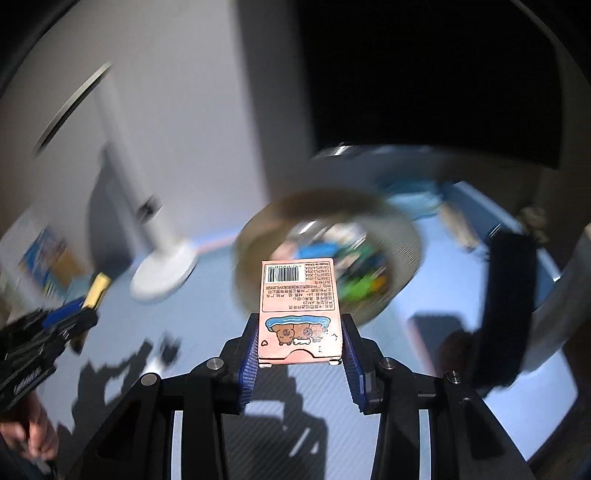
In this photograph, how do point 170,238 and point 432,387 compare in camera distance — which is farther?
point 170,238

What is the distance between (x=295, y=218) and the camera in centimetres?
42.6

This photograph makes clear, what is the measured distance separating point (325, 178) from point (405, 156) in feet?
0.668

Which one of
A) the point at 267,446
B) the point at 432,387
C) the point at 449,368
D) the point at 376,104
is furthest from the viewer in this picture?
the point at 376,104

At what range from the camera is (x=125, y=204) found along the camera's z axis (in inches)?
16.07

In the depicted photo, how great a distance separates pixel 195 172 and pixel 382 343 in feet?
1.460

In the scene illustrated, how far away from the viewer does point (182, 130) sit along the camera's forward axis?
344 mm

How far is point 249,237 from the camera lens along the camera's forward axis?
369 millimetres

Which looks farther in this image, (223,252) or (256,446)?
(223,252)

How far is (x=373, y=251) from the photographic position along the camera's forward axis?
14.09 inches

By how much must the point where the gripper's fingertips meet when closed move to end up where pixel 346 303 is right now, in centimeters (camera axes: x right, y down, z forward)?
(6.3, 2.0, 16.6)

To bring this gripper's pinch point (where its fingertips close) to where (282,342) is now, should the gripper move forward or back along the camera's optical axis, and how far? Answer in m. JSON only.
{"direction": "back", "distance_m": 0.024}

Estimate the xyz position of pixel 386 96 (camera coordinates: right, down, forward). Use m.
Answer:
(0.139, -0.257, 0.271)

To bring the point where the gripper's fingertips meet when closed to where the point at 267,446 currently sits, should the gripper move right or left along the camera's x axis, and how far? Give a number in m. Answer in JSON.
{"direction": "left", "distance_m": 0.032}

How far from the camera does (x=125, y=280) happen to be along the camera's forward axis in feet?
1.359

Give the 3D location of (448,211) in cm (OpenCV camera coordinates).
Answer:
(33.4, -10.9, 41.9)

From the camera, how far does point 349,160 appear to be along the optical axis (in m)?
0.447

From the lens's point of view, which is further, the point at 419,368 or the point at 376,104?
the point at 376,104

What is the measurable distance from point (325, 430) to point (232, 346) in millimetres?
177

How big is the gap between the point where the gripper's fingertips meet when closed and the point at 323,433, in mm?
153

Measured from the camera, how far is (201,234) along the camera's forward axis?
50.0cm

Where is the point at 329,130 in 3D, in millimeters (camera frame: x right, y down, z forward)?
(48, -198, 306)

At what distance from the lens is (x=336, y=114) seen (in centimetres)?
28.9

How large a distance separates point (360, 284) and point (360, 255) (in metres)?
0.059

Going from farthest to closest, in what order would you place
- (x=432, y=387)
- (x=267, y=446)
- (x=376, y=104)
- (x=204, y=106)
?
1. (x=204, y=106)
2. (x=376, y=104)
3. (x=267, y=446)
4. (x=432, y=387)

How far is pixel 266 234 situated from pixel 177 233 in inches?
9.65

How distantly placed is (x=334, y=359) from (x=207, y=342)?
244 mm
